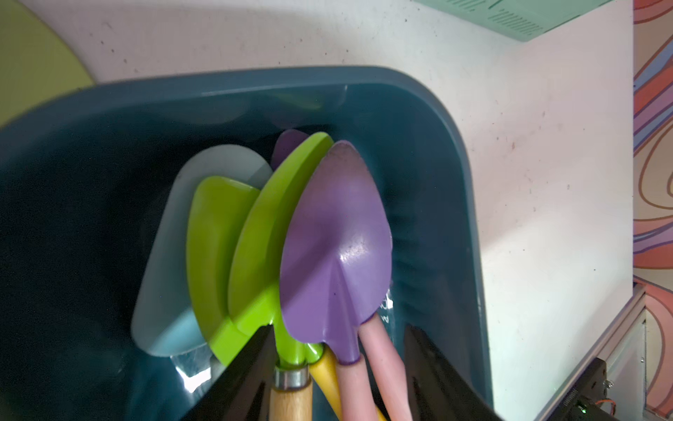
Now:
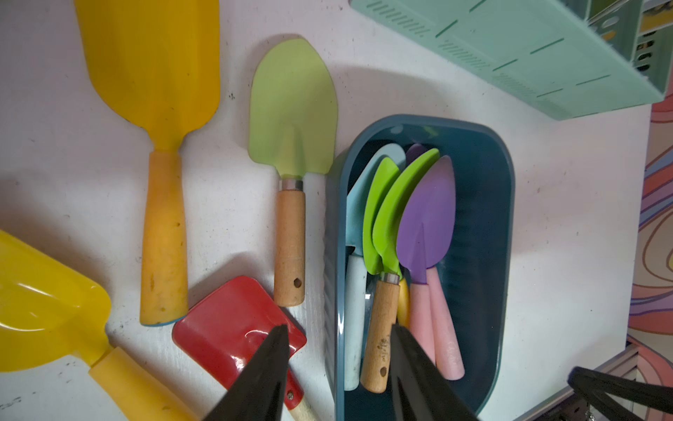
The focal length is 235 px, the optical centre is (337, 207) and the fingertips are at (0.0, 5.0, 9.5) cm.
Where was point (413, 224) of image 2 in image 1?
[314, 267]
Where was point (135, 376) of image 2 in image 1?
out of view
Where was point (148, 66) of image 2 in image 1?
out of view
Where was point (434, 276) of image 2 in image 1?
[376, 331]
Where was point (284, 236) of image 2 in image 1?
out of view
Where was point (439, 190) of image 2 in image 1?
[353, 197]
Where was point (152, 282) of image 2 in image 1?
out of view
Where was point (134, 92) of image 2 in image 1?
out of view
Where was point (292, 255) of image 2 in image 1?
out of view
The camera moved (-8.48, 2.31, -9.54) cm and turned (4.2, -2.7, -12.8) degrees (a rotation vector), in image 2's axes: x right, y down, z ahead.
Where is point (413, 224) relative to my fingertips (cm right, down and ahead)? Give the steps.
In image 1: (314, 267)
Lens distortion: small
Without the rotation = (314, 267) rotated by (-4.2, 2.7, 12.8) degrees = (310, 280)
Disparity in x = 310 - 413 = -103 px
Pixels from centre = 310 - 337 = -27 px
Depth = (focal length * move right - pixels from centre * move ahead) / disparity = (235 * (-8.48) - (-27) * (-9.54)) / (-103) = (-1992.8 - 257.58) / (-103) = -2250.38 / (-103) = 21.8 cm
Right of the camera = (x - centre x) * depth / focal length = (413 - 337) * 21.8 / 235 = 7.1 cm
Down from the camera = (y - centre y) * depth / focal length = (224 - 207) * 21.8 / 235 = 1.6 cm
From the fingertips = (right, down, depth) - fingertips = (7.1, 1.6, 21.8) - (0.0, 5.0, 9.5) = (7.1, -3.4, 12.3) cm
Between the fingers? no
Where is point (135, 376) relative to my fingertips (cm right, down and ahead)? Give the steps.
In image 1: out of view, so can't triangulate
Estimated depth ~ 15.7 cm
Right of the camera ~ -13.5 cm
Down from the camera ~ 10.6 cm
From the fingertips = (right, down, depth) - fingertips = (-13.5, 10.6, 15.7) - (0.0, 5.0, 9.5) = (-13.5, 5.6, 6.2) cm
Between the fingers? no
